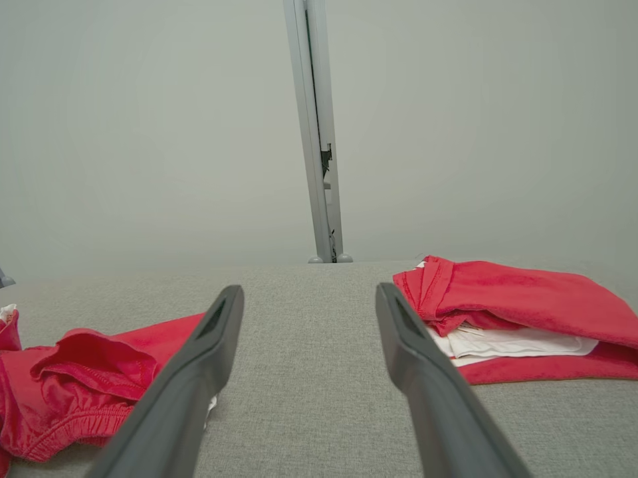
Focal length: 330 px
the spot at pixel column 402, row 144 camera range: 69.2 centimetres
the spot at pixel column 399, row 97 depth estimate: 65.8 centimetres
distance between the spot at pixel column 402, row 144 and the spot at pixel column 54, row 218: 89.1 centimetres
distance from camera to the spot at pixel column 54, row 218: 83.8 centimetres
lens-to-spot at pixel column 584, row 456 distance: 20.1 centimetres
